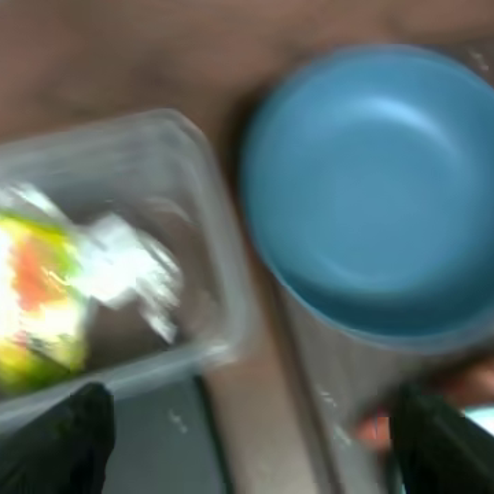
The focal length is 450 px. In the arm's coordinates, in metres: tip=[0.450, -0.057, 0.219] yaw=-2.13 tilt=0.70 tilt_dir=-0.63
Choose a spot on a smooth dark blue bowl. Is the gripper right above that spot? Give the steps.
Smooth dark blue bowl: pixel (397, 192)
Where the gripper would land: (229, 371)
Offset right in the picture ≈ 0.126 m
Offset up in the picture ≈ 0.132 m
Picture right, in the arm's axes = (cos(yaw), sin(yaw)) = (cos(-2.13), sin(-2.13)) = (-0.531, -0.848)
Picture up, in the arm's axes = (-sin(yaw), cos(yaw)) = (0.848, -0.531)
Move = offset right · picture right + offset up · picture up = 0.126 · (-0.531, -0.848) + 0.132 · (0.848, -0.531) = (0.045, -0.177) m
Target = tip + move = (0.450, -0.057) + (0.045, -0.177) = (0.495, -0.234) m
Distance to move = √(0.045² + (-0.177)²) = 0.183 m
Lined up (within 0.02 m)? 0.183 ≥ 0.02, so no
